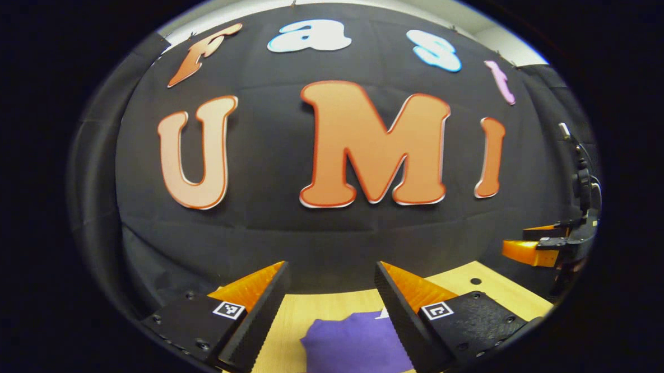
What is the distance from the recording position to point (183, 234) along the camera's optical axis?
0.42 metres

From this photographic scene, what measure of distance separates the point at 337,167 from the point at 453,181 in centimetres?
33.7

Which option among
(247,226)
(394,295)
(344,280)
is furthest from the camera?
(344,280)

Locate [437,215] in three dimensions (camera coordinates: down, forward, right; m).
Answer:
(0.095, 0.454, 0.308)

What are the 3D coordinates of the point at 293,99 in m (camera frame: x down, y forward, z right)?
(-0.227, 0.363, -0.089)

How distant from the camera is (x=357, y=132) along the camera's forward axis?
1.228ft

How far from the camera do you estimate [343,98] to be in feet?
1.18

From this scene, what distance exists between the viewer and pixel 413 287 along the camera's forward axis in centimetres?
8.9

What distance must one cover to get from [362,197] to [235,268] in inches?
18.17

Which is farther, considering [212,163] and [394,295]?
[212,163]

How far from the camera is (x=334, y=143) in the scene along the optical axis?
1.236ft

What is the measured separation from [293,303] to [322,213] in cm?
40.5

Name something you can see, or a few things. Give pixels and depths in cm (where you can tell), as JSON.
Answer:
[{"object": "black cloth wall", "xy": [322, 233], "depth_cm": 43.6}, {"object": "table", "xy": [333, 312], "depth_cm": 44.2}, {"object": "purple garment", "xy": [353, 348]}]

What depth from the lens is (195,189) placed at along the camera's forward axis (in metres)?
0.39

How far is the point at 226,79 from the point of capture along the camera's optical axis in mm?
346

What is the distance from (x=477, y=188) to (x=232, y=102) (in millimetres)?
772

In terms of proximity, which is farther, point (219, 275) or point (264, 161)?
point (219, 275)

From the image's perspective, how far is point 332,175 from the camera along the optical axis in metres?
0.39
